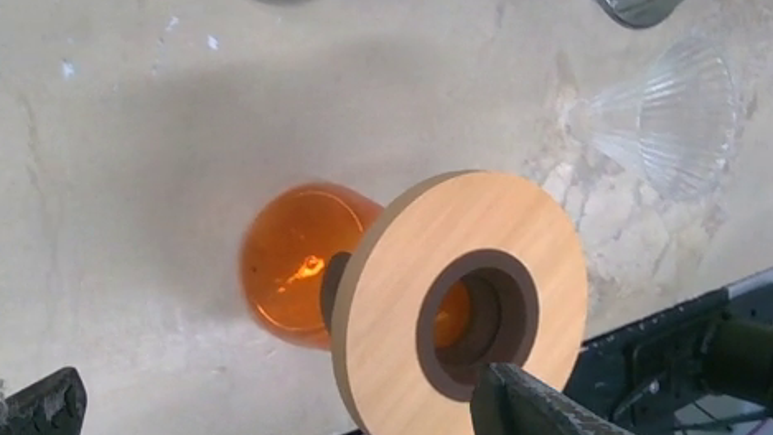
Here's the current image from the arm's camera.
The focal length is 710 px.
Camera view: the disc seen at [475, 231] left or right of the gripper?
right
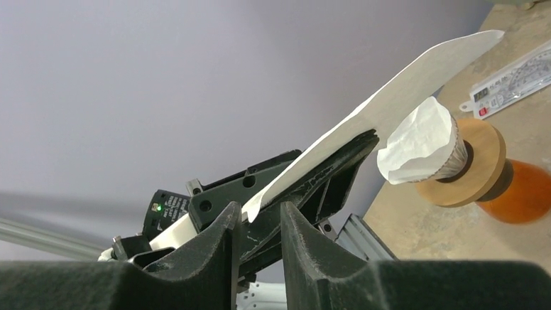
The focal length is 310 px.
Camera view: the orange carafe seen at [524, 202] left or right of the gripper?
right
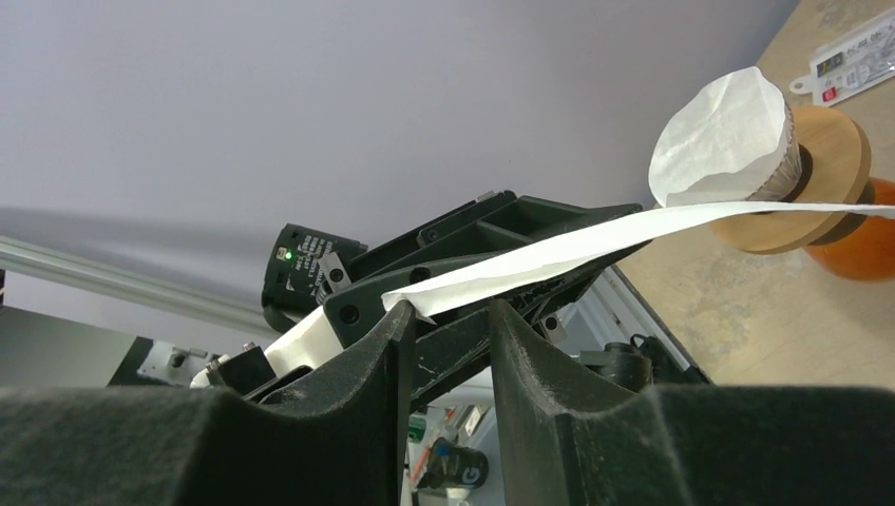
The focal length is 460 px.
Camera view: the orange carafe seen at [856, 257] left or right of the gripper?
right
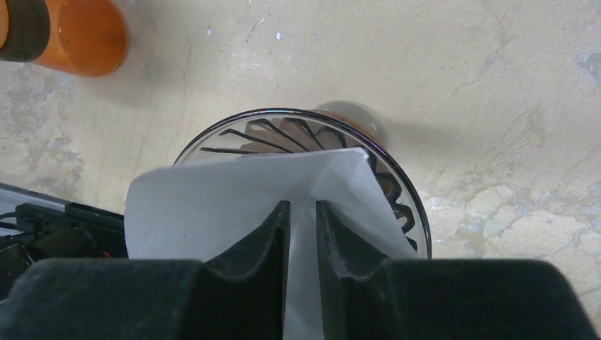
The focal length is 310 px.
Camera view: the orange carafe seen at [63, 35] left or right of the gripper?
left
